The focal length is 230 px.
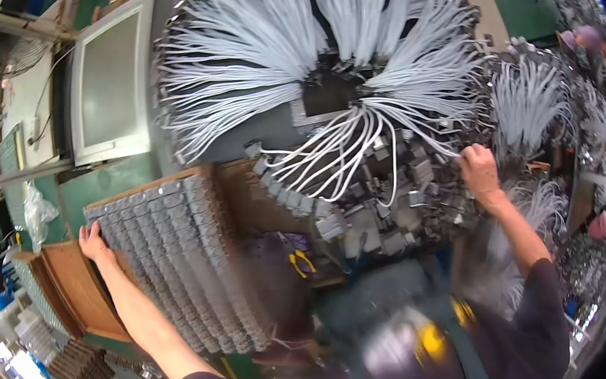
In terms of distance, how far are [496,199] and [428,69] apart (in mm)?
308

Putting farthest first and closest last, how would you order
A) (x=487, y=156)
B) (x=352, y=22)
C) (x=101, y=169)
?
(x=101, y=169) > (x=352, y=22) > (x=487, y=156)

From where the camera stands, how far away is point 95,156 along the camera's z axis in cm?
51.7

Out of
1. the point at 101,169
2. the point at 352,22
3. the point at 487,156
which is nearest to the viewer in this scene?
the point at 487,156

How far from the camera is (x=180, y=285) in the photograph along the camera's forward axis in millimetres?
451

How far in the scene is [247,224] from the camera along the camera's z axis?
56.4 centimetres

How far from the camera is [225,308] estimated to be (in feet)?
1.551

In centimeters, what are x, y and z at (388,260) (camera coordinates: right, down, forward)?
(23.4, 19.5, 58.6)

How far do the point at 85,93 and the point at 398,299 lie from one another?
1102 millimetres

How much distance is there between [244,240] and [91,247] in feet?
1.309

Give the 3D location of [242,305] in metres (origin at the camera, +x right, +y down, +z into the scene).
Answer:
(-0.134, 0.271, 0.480)

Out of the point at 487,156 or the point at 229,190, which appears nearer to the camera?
the point at 487,156

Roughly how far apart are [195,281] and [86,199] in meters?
0.512

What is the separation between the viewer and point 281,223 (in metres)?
0.592

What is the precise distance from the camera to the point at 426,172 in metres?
0.493

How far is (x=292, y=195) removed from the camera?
1.554 feet

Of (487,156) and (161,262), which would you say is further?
(161,262)

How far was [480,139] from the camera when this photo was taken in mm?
528

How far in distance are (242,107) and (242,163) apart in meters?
0.138

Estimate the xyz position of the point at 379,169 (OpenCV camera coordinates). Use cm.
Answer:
(18.8, -4.8, 55.1)

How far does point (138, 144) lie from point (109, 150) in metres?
0.127

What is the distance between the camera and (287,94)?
19.14 inches
